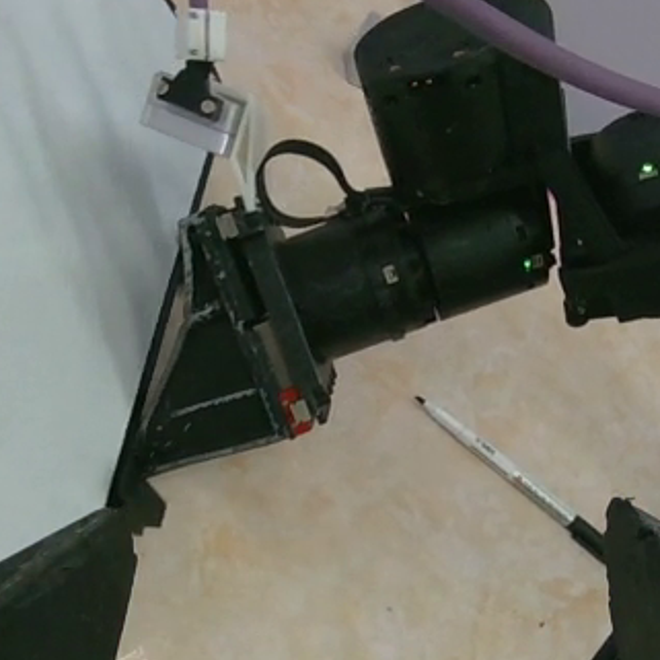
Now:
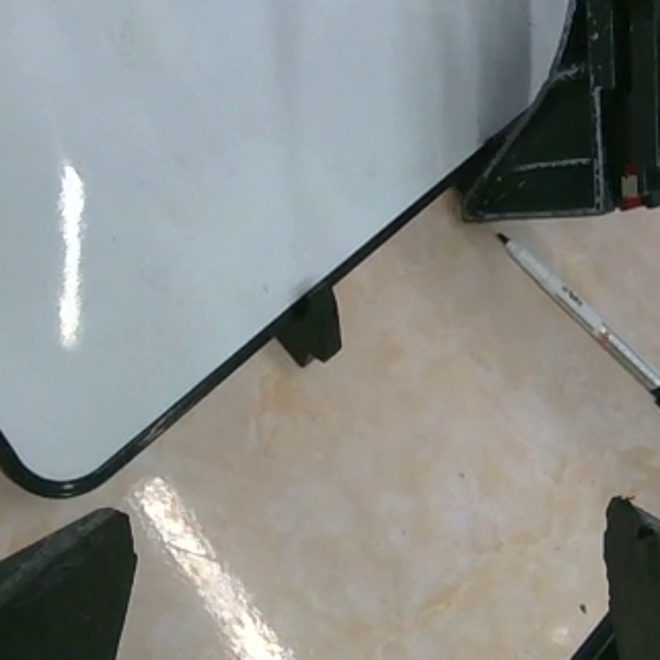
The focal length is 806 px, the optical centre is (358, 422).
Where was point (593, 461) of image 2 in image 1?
[514, 592]
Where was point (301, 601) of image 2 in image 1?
out of view
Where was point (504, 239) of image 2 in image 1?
[421, 400]
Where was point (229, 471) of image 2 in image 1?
[174, 612]
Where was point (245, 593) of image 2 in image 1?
out of view
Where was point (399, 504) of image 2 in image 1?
[332, 637]
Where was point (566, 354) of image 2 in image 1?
[483, 498]
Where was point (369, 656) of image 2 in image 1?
out of view
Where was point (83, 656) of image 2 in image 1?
on the gripper
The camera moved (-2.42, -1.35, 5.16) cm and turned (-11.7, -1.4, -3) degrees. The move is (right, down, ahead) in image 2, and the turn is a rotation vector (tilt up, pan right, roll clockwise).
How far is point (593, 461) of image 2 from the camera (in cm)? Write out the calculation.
Match in image 1: (514, 592)
Lens distortion: small
Without the rotation = (514, 592) rotated by (11.7, 1.4, 3) degrees = (526, 434)
Disparity in x = 526 - 593 = -67 px
Pixels from centre = 526 - 358 = 168 px
Depth = (focal length * move right - pixels from centre * move ahead) / disparity = (806 * (-2.42) - 168 * 5.16) / (-67) = (-1950.52 - 866.88) / (-67) = -2817.4 / (-67) = 42.1 cm
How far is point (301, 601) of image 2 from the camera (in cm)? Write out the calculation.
Match in image 1: out of view, so can't triangulate
Depth: about 31.2 cm
